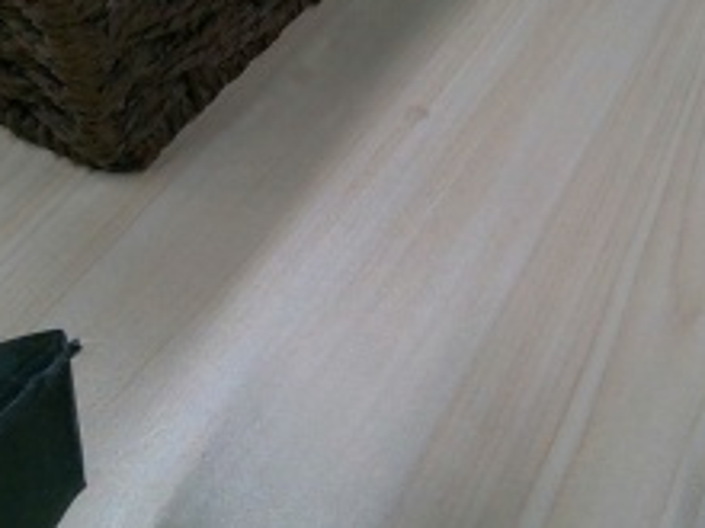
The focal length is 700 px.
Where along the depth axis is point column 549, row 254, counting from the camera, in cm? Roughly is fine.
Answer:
~16 cm
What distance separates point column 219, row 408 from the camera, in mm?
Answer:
~134 mm
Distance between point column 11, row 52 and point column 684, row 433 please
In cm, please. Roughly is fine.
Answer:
~16 cm
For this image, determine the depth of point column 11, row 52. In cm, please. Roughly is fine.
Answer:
~14 cm
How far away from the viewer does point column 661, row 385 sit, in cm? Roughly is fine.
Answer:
~14 cm
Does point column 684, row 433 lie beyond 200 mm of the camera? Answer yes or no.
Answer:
no
